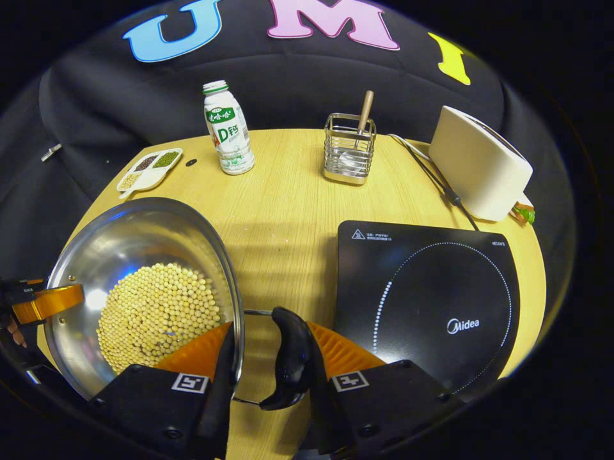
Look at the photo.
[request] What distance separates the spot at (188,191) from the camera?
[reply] about 33.8cm
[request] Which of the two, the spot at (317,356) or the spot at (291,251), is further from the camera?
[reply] the spot at (291,251)
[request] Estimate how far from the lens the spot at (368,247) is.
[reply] about 20.3cm
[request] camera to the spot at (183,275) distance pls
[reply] about 18.4cm
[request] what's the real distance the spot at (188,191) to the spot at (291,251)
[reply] about 24.8cm
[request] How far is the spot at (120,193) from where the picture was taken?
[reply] about 34.2cm
